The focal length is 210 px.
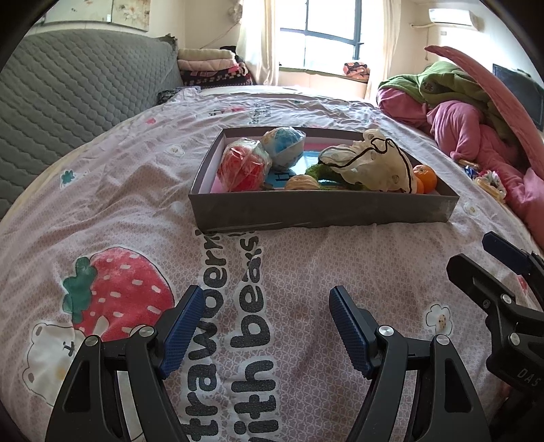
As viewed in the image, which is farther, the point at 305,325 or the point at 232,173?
the point at 232,173

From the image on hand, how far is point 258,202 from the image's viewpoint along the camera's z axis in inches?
6.44

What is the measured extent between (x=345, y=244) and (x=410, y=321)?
8.0cm

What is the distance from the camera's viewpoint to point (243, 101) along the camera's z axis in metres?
0.656

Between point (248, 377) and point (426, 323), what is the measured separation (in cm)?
12.7

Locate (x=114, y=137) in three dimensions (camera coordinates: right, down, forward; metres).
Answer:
(-0.406, -0.254, 0.400)

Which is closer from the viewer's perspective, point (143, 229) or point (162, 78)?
point (143, 229)

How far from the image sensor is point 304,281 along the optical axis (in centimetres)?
13.4

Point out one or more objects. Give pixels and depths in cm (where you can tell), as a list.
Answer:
- red wrapped ball (242, 164): 17.7 cm
- grey box (319, 210): 17.1 cm
- green ring (323, 173)
- blue-and-white wrapped ball (284, 146): 21.5 cm
- pink printed bedspread (135, 210): 20.4 cm
- walnut (301, 183): 17.2 cm

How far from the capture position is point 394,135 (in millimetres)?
457

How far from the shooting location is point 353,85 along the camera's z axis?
2.234 meters

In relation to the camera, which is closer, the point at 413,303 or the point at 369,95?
the point at 413,303

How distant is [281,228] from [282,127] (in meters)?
0.127

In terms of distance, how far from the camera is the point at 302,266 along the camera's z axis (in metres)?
0.144

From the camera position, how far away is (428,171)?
0.209m

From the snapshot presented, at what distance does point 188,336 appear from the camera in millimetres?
88

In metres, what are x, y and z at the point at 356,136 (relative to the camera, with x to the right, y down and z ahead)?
(0.166, -0.183, 0.343)

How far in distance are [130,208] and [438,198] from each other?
0.347m
